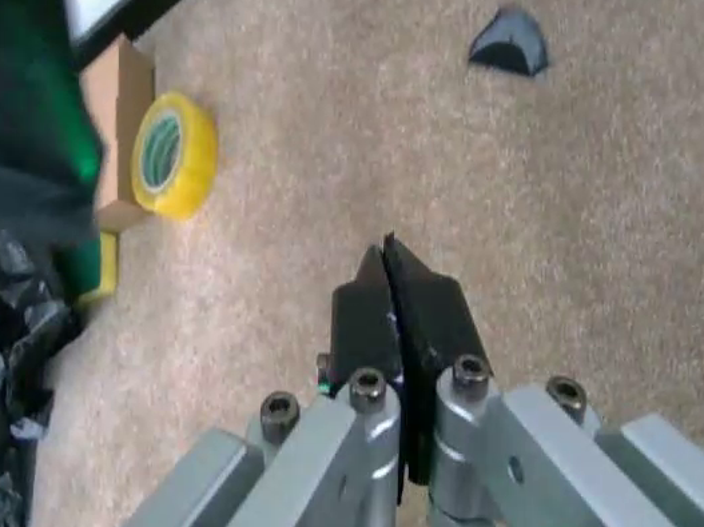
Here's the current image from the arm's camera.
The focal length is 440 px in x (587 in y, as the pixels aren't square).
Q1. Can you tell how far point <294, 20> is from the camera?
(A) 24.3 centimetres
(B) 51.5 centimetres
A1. (B)

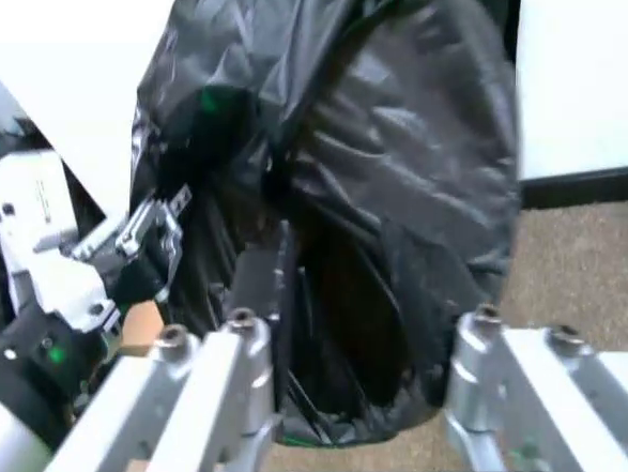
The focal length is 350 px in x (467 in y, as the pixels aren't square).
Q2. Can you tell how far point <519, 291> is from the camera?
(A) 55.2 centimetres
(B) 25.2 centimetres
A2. (A)

